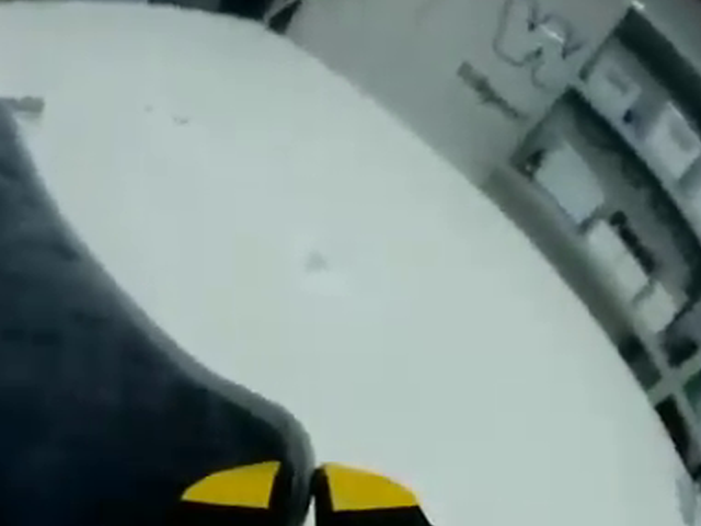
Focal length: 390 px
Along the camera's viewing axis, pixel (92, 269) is 17.8 cm out.
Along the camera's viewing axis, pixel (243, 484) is 8.1 cm out.
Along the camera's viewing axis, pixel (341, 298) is 28.5 cm out.
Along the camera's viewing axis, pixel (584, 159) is 199.3 cm out.
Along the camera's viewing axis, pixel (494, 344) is 37.3 cm out.
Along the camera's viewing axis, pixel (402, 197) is 48.5 cm out.
